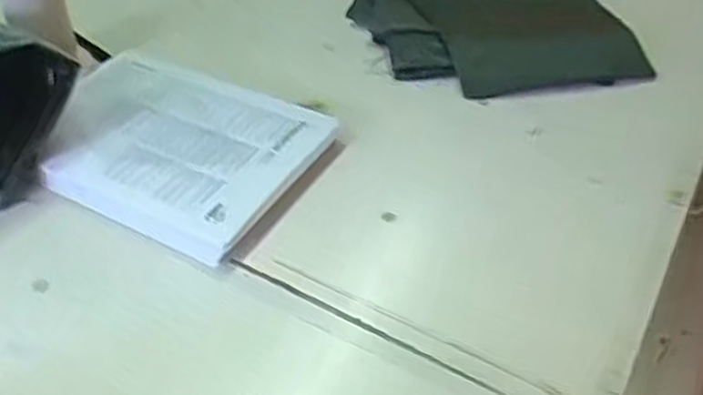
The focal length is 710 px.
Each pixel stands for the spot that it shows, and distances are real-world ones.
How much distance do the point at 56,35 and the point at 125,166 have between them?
9.14 inches

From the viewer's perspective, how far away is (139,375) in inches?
21.96

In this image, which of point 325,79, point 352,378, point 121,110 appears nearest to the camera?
point 352,378

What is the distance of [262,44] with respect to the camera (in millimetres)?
1036

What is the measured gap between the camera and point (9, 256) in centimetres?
64.1

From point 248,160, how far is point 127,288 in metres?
0.178

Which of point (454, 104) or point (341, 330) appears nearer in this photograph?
point (341, 330)

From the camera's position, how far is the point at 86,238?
65.3cm

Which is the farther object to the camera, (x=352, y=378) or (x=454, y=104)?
(x=454, y=104)

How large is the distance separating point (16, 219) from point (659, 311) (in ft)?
1.927

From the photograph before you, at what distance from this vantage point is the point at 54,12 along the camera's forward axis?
0.808 metres

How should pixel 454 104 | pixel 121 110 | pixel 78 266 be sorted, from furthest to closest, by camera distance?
pixel 454 104 → pixel 121 110 → pixel 78 266

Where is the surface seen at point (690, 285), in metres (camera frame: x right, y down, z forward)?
(0.307, 0.080, 0.646)

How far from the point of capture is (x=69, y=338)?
0.581 meters

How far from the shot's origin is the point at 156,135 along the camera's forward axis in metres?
0.734

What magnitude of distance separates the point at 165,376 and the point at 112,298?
93 millimetres

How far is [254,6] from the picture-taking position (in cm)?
101.9

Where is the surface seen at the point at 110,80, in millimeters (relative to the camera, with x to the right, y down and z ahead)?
(-270, -131, 799)

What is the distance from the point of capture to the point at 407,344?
1.900 ft

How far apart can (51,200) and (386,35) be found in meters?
0.478

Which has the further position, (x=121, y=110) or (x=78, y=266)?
(x=121, y=110)

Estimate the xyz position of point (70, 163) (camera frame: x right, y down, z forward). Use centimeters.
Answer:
(-27.4, -3.3, 69.6)

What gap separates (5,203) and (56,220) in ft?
0.178
